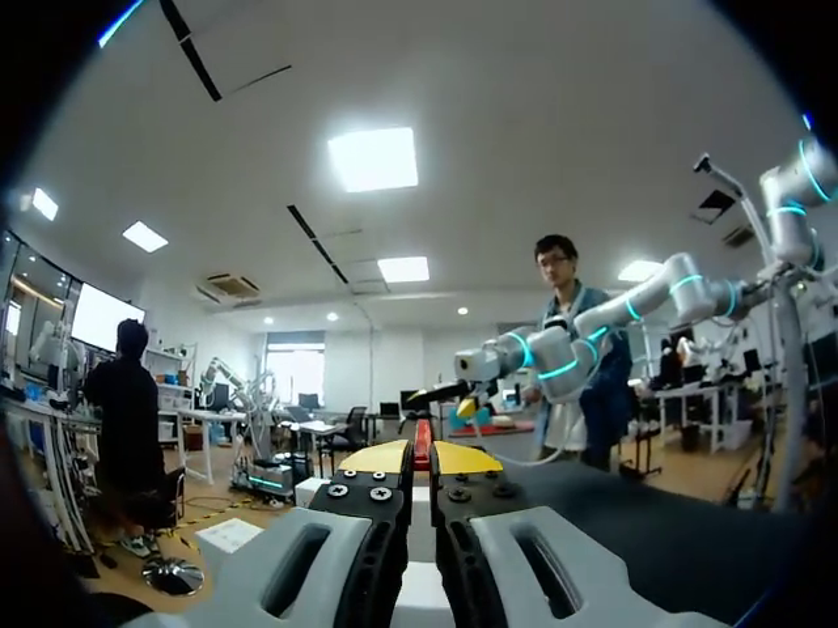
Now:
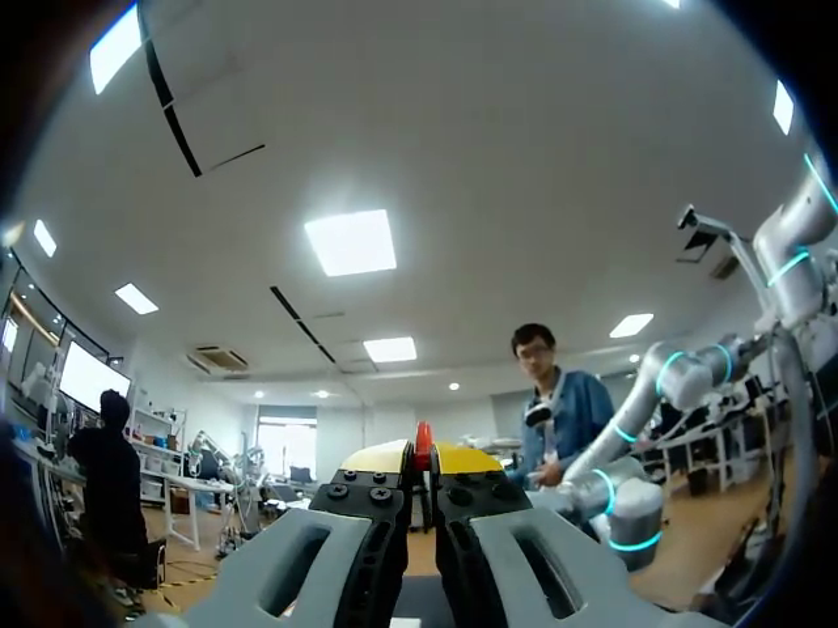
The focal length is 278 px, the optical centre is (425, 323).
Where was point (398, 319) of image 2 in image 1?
[414, 238]
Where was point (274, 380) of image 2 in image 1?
[284, 304]
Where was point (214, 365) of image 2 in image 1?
[224, 294]
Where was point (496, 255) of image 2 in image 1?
[516, 180]
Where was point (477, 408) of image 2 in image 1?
[483, 335]
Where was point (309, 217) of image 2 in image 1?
[332, 135]
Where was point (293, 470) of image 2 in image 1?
[302, 397]
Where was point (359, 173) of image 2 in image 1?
[386, 93]
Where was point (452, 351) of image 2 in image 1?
[464, 274]
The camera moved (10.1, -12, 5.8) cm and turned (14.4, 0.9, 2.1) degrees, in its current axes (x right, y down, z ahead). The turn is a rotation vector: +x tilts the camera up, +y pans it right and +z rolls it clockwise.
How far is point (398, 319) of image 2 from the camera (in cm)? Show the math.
Same point in image 1: (414, 238)
Lens distortion: small
With the camera's turn undone = (414, 238) rotated by (-14.4, -0.9, -2.1) degrees = (408, 311)
Parallax in x = 408 - 398 = 10 px
Pixels from centre = 408 - 425 = -17 px
Depth = (focal length × move right - pixels from centre × move ahead) / parallax = (278 × 10.1 - (-17) × 5.8) / 10 = (2807.8 - (-98.6)) / 10 = 2906.4 / 10 = 290.6 cm
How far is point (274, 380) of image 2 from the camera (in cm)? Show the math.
Same point in image 1: (284, 304)
Lens distortion: too large to triangulate
Depth ≈ 398.9 cm
